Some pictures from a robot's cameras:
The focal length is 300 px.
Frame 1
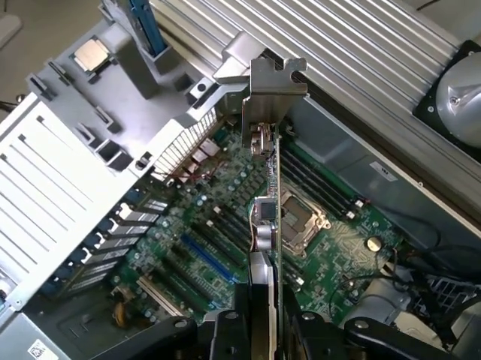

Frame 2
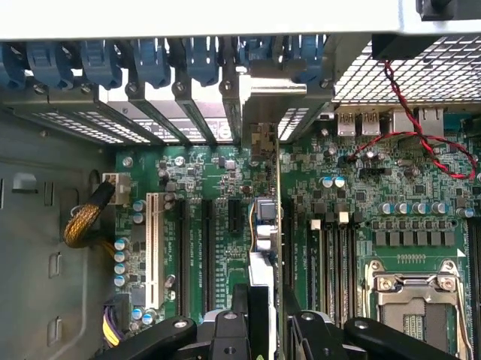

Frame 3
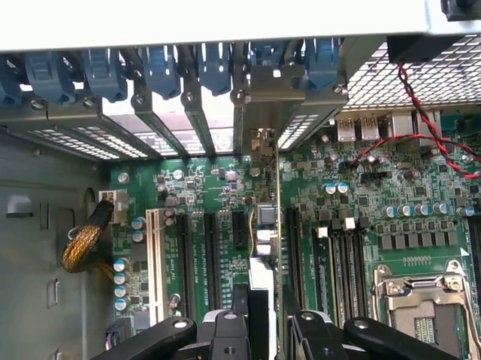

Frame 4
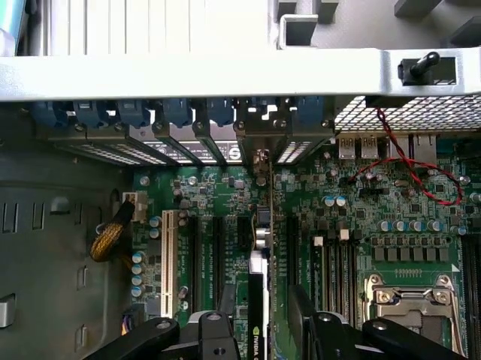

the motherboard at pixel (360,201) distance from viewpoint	24.8 cm
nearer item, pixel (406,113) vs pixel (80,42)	pixel (406,113)
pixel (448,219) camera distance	24.4 cm
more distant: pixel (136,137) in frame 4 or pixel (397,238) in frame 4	pixel (397,238) in frame 4
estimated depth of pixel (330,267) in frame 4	24.3 cm
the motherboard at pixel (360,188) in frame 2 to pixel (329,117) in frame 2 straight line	6.5 cm
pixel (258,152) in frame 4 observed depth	19.1 cm
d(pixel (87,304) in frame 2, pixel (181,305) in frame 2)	6.6 cm
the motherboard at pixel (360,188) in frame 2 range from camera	23.1 cm
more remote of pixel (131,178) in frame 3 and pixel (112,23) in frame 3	pixel (131,178) in frame 3
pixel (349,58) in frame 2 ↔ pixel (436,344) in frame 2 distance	22.2 cm
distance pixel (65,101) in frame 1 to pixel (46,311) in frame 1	31.9 cm
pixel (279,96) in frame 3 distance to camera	11.9 cm
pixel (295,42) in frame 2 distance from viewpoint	11.0 cm
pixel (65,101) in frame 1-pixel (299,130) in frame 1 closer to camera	pixel (299,130) in frame 1
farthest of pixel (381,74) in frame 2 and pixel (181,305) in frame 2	pixel (181,305) in frame 2
